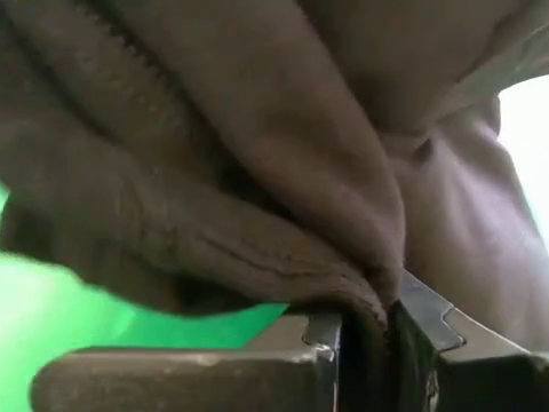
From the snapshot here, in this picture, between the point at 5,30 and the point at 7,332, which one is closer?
the point at 5,30

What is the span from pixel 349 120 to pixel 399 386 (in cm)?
6.1

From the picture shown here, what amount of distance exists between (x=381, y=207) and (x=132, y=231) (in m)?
0.059

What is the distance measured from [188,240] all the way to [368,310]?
4.2 centimetres

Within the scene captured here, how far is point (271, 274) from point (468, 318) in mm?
40

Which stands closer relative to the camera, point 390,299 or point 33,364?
point 390,299

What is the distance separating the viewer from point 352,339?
0.075 metres

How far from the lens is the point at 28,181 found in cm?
9.0

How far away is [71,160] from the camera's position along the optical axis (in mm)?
90

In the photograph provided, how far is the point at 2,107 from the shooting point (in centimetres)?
9.1

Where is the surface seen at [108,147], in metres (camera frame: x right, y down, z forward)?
(-0.039, -0.014, 0.092)

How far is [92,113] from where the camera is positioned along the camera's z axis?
92 millimetres

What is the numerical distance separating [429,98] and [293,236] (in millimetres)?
64

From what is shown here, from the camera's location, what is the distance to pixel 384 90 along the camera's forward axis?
0.108 m

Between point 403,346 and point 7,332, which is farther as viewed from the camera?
point 7,332

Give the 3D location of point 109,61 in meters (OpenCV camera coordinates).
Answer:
(-0.038, -0.034, 0.090)

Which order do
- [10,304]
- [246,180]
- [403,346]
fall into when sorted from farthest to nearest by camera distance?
[10,304]
[246,180]
[403,346]

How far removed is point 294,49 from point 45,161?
0.206 ft

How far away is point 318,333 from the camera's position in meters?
0.062

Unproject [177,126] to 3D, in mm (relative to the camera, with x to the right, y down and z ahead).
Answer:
(-23, -19, 93)

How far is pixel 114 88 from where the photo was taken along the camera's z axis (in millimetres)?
90

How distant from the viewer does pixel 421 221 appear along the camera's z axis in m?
0.120

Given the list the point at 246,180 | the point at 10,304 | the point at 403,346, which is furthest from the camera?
the point at 10,304
